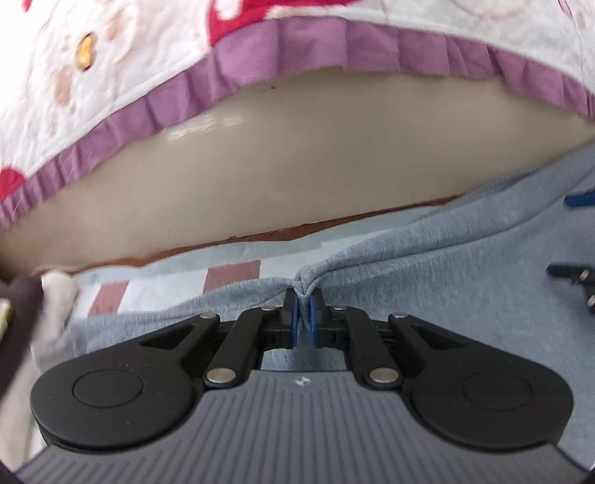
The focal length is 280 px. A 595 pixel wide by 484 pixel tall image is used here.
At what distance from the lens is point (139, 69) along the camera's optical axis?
0.709 feet

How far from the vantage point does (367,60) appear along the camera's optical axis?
214 mm

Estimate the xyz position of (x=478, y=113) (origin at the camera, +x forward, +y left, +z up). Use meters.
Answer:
(0.257, -0.212, 0.159)

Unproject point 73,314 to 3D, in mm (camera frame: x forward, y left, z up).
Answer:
(299, 342, -103)

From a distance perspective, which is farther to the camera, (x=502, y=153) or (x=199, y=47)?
(x=502, y=153)

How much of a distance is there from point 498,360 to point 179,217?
36.5 cm

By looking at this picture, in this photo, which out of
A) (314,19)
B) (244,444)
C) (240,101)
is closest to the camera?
(244,444)

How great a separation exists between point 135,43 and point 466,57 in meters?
0.36

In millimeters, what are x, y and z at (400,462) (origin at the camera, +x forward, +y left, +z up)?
(36, -17, -38)

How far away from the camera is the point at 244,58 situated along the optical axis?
8.03 inches

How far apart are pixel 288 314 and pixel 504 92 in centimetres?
35.0

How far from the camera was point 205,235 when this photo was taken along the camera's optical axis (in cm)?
36.1

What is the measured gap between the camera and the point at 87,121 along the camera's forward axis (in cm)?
24.4

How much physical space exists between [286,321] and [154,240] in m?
0.34

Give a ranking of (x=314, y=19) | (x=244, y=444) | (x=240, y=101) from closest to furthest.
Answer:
1. (x=244, y=444)
2. (x=314, y=19)
3. (x=240, y=101)

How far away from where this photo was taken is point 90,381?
48 millimetres

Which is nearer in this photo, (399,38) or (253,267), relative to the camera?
(399,38)

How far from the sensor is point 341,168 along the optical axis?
0.31 meters

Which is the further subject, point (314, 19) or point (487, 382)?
point (314, 19)

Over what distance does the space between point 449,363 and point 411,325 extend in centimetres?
2.8

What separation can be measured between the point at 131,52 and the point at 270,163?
214 millimetres

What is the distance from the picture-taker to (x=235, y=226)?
35.3 centimetres

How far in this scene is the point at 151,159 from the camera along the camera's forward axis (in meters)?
0.29
